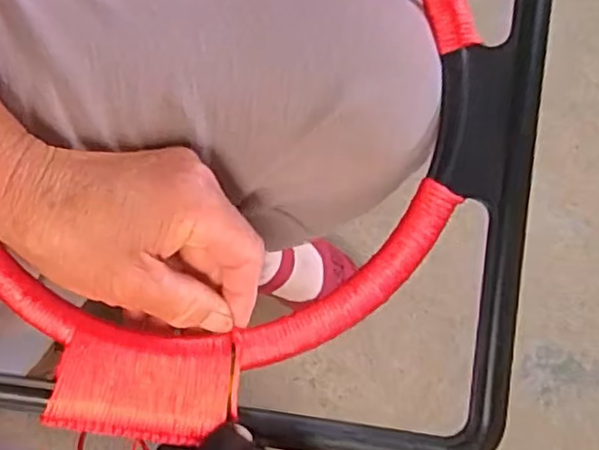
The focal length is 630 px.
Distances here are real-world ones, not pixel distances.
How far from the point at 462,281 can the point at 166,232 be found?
0.632 m

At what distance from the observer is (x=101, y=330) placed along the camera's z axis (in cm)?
29.4

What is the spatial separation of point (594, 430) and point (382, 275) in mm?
651

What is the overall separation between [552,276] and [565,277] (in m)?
0.015

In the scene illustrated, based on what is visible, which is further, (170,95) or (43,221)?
(170,95)

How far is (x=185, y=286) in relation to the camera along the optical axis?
28.2 centimetres

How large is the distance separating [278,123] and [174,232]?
7.3 centimetres

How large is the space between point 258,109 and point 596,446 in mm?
730

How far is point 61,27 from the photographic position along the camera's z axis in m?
0.283

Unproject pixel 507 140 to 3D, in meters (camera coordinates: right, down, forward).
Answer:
(0.093, -0.042, 0.328)

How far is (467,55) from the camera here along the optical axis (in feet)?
1.055

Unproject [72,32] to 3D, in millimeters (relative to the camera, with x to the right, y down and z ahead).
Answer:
(-109, -93, 282)

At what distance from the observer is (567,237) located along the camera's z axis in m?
0.900

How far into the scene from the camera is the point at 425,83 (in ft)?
1.015

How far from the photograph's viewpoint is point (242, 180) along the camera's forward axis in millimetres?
315

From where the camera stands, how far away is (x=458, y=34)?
321 mm

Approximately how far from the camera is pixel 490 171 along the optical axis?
0.326m

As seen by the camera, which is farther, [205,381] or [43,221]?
[205,381]

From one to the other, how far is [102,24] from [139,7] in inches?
0.81

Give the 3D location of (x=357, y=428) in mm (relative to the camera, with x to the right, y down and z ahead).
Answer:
(23, 95, 317)
